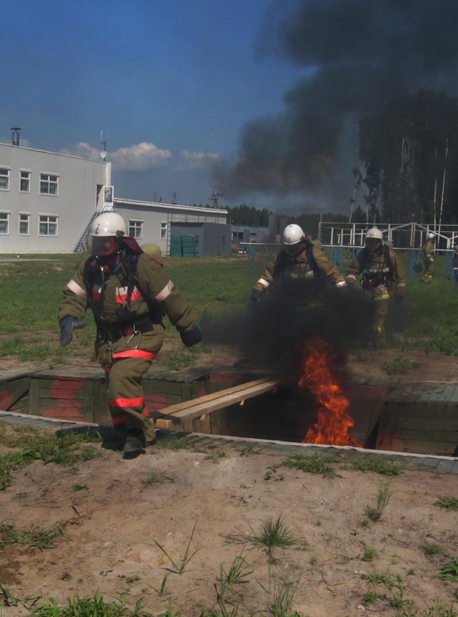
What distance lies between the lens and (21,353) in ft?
27.6

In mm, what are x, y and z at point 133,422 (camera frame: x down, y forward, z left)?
(788, 4562, 658)

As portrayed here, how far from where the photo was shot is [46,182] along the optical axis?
1575 inches

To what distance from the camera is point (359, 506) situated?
361 cm

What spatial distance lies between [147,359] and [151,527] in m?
1.54

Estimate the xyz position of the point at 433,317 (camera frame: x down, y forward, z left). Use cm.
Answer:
(17, 1217, -376)

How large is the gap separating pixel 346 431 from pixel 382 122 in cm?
536

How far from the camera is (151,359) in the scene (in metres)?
4.82

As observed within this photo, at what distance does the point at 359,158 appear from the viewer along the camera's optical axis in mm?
10039

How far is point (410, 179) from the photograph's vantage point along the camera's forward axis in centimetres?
1098

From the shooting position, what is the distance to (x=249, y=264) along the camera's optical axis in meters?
21.0

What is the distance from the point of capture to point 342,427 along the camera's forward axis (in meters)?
6.42

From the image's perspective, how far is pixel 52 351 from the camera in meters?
8.66

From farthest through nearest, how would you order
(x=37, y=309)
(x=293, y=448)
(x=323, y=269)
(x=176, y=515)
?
(x=37, y=309) > (x=323, y=269) > (x=293, y=448) > (x=176, y=515)

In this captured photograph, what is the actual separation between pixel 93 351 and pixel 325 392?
3.47 metres

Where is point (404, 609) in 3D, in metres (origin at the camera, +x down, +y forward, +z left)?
(1.22, 2.67, -0.71)

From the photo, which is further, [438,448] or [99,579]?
[438,448]

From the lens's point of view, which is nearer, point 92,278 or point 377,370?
point 92,278

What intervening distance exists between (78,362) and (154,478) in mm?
4110

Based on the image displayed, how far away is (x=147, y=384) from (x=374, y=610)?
461cm

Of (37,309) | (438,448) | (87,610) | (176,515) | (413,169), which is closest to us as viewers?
(87,610)

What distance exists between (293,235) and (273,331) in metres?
1.16
